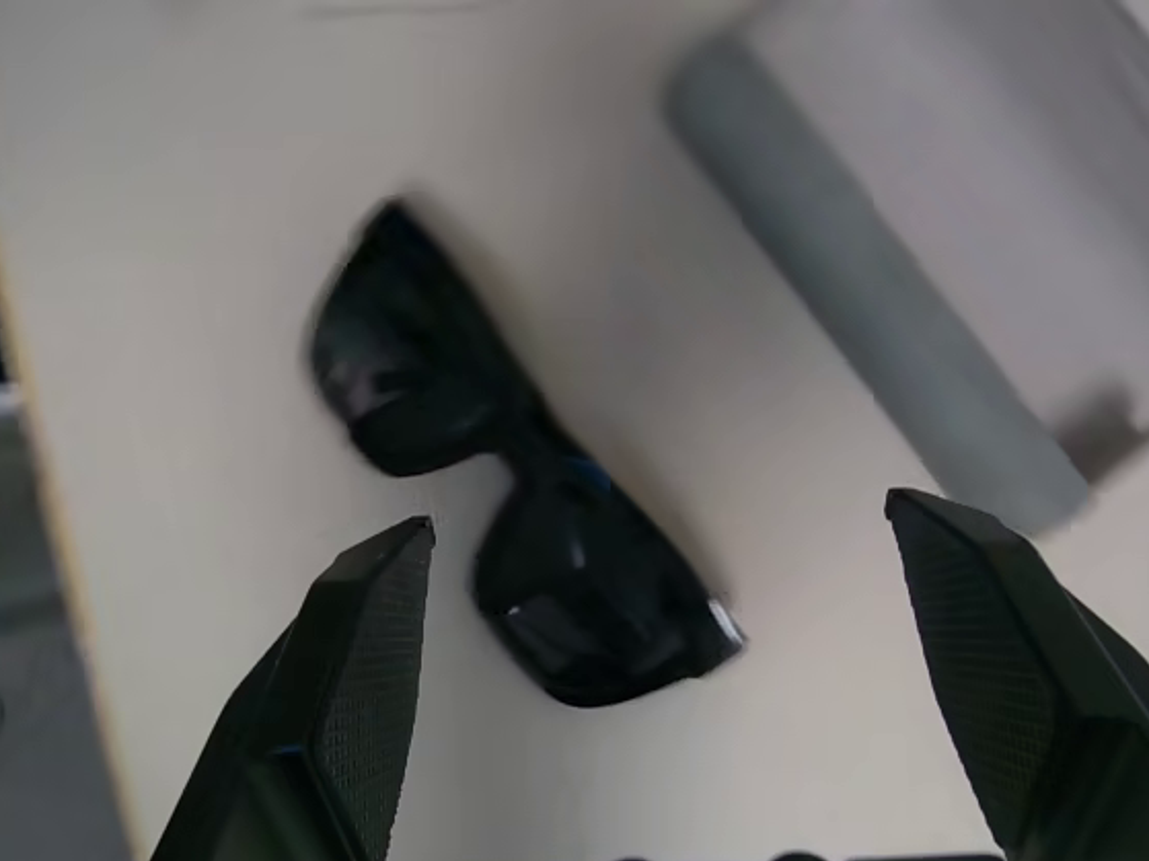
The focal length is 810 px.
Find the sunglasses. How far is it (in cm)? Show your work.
Position in the image: (508, 531)
Edge pixels: (337, 274), (662, 688)
Size in pixels = √((662 − 337)² + (688 − 274)²) = 526 px
True size ≈ 13.6 cm
Depth = focal length × true size ÷ size in pixels = 810 × 13.6 ÷ 526 = 20.9 cm
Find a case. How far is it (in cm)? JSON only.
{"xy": [979, 286], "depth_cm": 23.1}
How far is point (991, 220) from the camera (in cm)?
23.3
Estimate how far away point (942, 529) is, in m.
0.110
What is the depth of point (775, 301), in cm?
22.8
